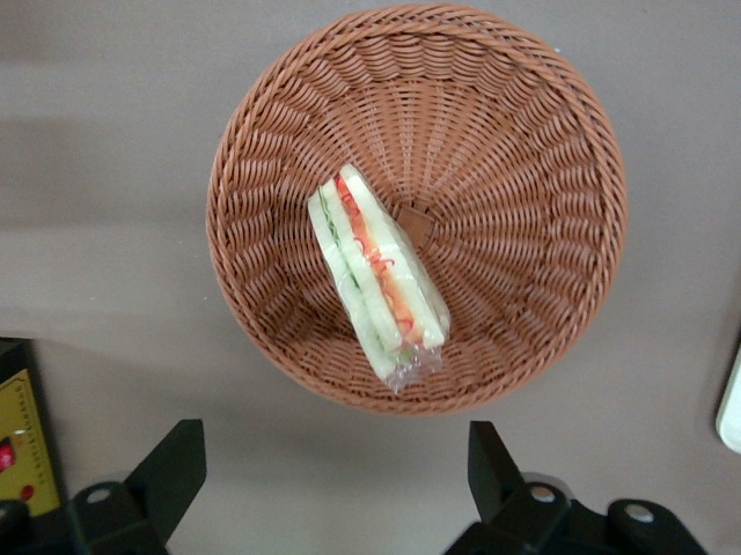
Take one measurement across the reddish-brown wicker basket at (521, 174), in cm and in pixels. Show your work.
Actual size ~ 28.7 cm
Edge pixels: (207, 209), (625, 209)
Size in the image = 625 - 207 = 418 px
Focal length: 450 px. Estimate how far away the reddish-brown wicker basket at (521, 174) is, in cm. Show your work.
Depth = focal length * actual size / size in the image = 450 * 28.7 / 418 = 30.9 cm
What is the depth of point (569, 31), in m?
0.317
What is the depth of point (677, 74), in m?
0.323
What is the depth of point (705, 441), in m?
0.427
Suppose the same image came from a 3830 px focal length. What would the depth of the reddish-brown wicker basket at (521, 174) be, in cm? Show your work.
Depth = focal length * actual size / size in the image = 3830 * 28.7 / 418 = 263.0 cm
